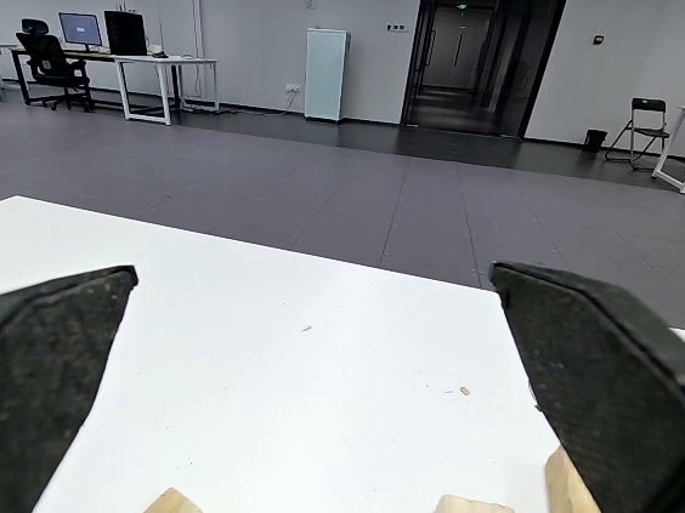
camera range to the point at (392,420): 10.0 inches
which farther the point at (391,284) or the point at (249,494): The point at (391,284)
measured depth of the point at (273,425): 9.6 inches
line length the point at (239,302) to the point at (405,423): 7.5 inches
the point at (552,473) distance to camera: 8.9 inches
